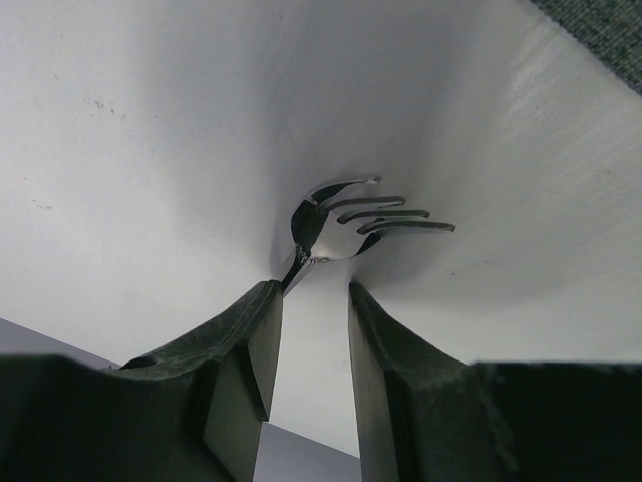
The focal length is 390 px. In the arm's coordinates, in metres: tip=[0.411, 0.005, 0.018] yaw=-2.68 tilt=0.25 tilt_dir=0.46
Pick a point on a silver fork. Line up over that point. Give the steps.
Silver fork: pixel (335, 228)
Going straight down, the gripper lands at: (315, 281)
Error right in the image ≈ 0.008 m
Error up in the image ≈ 0.035 m
Image right, in the arm's axes = (cos(yaw), sin(yaw)) = (cos(-2.68), sin(-2.68)) = (-0.895, -0.445)
Image up, in the arm's axes = (-sin(yaw), cos(yaw)) = (0.445, -0.895)
Move = error right × image right + error up × image up = 0.008 × (-0.895, -0.445) + 0.035 × (0.445, -0.895) = (0.008, -0.035) m
Goal = tip + move = (0.411, 0.005) + (0.008, -0.035) = (0.419, -0.030) m
Length of the move = √(0.008² + (-0.035)²) = 0.036 m
Lined up before the move (within 0.02 m)? 0.036 ≥ 0.02, so no
